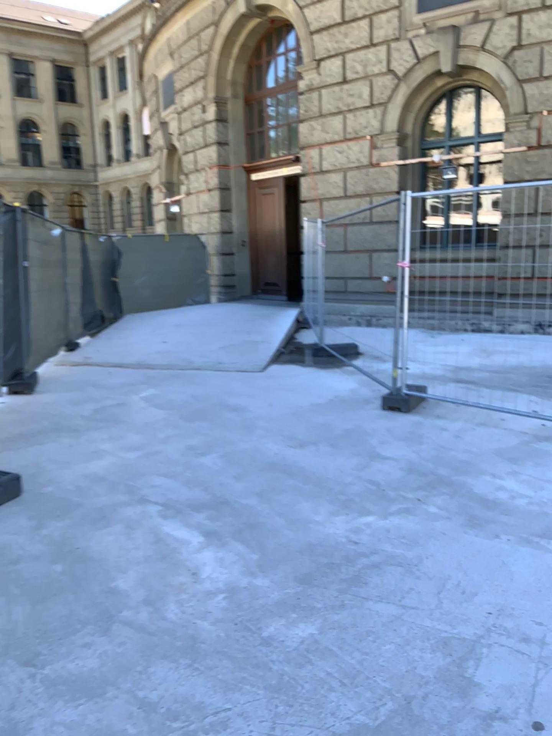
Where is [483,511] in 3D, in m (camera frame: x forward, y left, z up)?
(3.43, -1.15, -0.81)

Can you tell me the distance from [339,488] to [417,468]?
2.16 feet

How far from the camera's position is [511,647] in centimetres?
224

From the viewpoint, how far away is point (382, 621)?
94.4 inches

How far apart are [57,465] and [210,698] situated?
2.60m

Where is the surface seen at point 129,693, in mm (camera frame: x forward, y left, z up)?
(2021, 486, -1075)

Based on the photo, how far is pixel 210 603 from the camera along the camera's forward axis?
8.30 ft

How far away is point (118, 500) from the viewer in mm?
3625

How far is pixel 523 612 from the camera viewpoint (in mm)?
2445

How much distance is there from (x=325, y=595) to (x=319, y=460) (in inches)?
69.7

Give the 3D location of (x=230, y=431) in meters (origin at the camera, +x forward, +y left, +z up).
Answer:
(5.00, 0.38, -0.53)

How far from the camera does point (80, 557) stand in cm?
293

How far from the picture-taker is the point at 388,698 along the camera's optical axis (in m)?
1.98

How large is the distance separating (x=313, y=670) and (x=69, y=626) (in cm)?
97

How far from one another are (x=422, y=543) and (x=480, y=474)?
115cm

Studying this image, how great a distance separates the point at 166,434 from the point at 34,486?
127cm

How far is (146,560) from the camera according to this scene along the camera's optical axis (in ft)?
9.50

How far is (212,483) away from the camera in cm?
389
